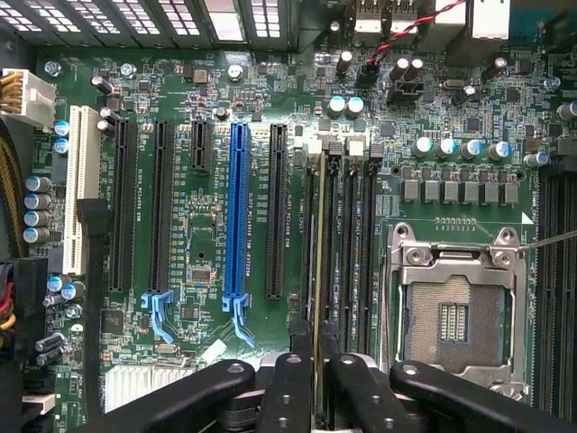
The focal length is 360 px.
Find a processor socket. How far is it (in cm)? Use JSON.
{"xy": [453, 316], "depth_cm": 18.6}
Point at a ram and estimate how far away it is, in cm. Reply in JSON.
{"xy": [317, 243], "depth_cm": 18.6}
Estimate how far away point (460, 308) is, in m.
0.186
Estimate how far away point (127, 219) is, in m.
0.189
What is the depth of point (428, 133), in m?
0.190
